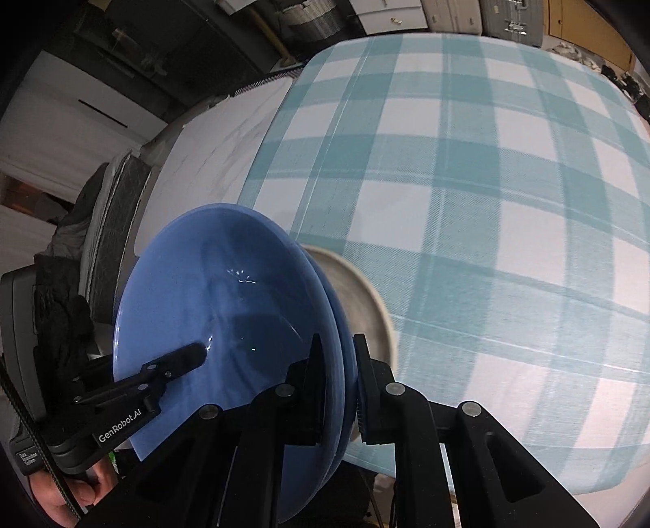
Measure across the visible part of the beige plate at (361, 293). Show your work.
True size ~ 10.9 cm
Edges: (329, 251), (395, 367)
Apparent size = sqrt((395 - 329)**2 + (367 - 251)**2) = 133 px
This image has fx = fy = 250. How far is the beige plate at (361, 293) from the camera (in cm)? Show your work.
Depth = focal length * true size / apparent size = 250 * 10.9 / 133 = 20.5 cm
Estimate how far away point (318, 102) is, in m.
0.322
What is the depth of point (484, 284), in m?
0.194
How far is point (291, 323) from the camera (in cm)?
16.2
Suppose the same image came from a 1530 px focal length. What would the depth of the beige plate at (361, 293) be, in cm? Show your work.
Depth = focal length * true size / apparent size = 1530 * 10.9 / 133 = 125.4 cm
